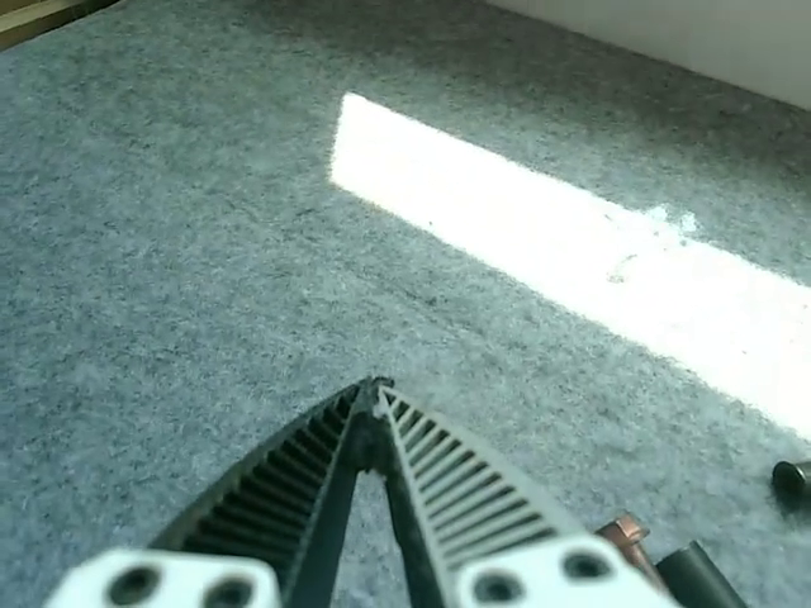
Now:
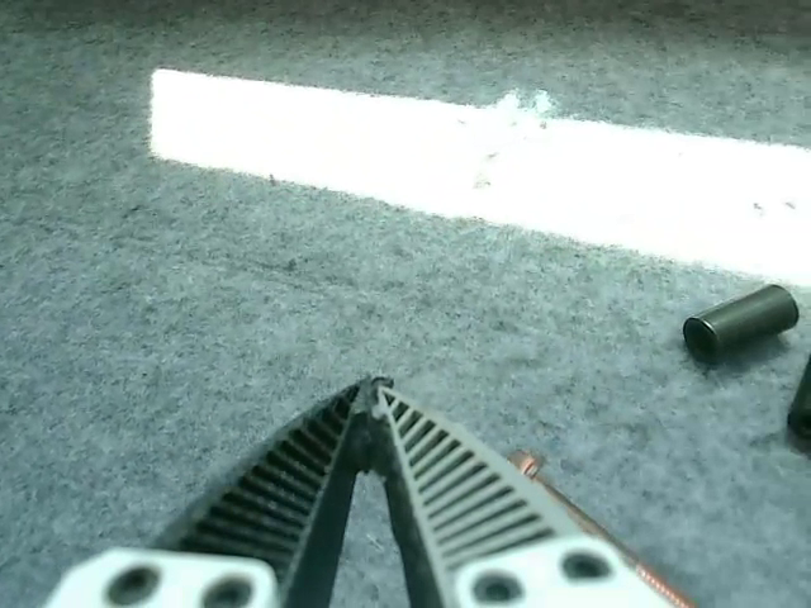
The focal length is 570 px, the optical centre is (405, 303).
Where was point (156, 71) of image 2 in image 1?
[347, 94]
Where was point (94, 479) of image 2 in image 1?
[232, 432]
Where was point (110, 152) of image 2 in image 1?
[297, 155]
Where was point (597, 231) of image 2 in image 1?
[713, 354]
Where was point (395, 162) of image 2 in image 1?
[541, 236]
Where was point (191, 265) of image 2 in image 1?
[347, 274]
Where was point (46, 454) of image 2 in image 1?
[197, 397]
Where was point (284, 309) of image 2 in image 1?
[418, 338]
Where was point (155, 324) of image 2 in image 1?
[306, 316]
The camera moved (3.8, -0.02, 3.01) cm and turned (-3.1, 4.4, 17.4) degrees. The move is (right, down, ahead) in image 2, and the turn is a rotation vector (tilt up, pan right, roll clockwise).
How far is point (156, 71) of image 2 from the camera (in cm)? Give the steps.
Same point in image 1: (347, 94)
Lens distortion: small
Without the rotation = (347, 94) rotated by (3.1, -4.4, -17.4) degrees = (234, 90)
Disparity in x = 234 - 156 = 78 px
Pixels from centre = 234 - 405 = -171 px
Depth = (focal length · move right - pixels from centre · move ahead) / disparity = (570 · 3.8 - (-171) · 3.01) / 78 = (2166 - (-514.71)) / 78 = 2680.71 / 78 = 34.4 cm
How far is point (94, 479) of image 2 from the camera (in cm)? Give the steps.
Same point in image 1: (232, 432)
Lens distortion: small
Without the rotation = (232, 432) rotated by (3.1, -4.4, -17.4) degrees = (229, 456)
Disparity in x = 229 - 94 = 135 px
Pixels from centre = 229 - 405 = -176 px
Depth = (focal length · move right - pixels from centre · move ahead) / disparity = (570 · 3.8 - (-176) · 3.01) / 135 = (2166 - (-529.76)) / 135 = 2695.76 / 135 = 20.0 cm
